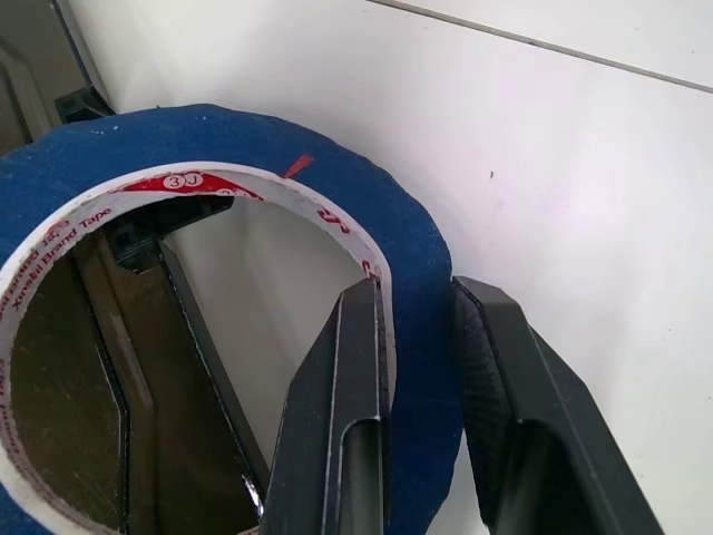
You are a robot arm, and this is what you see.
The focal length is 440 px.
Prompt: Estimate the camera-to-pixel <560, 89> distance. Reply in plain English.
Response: I'd estimate 12.9 cm.

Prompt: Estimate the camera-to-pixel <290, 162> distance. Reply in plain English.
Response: I'd estimate 10.1 cm.

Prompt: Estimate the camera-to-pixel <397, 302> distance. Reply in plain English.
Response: I'd estimate 9.7 cm.

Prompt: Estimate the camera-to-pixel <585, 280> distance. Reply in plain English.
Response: I'd estimate 11.2 cm.

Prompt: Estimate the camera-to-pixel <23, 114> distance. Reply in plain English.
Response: I'd estimate 11.7 cm.

